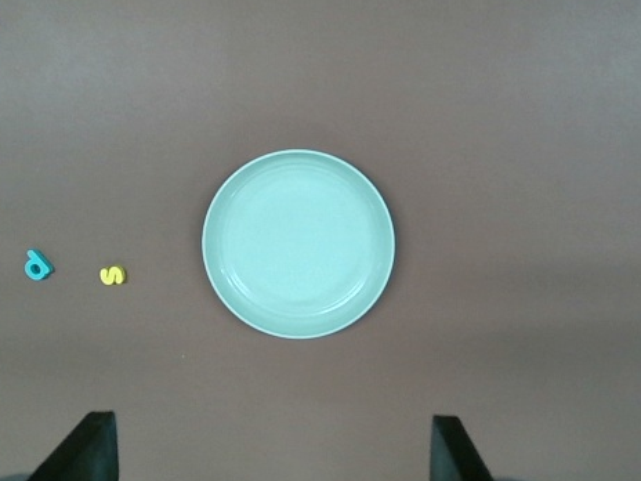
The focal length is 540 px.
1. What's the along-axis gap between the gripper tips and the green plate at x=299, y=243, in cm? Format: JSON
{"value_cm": 40.9}
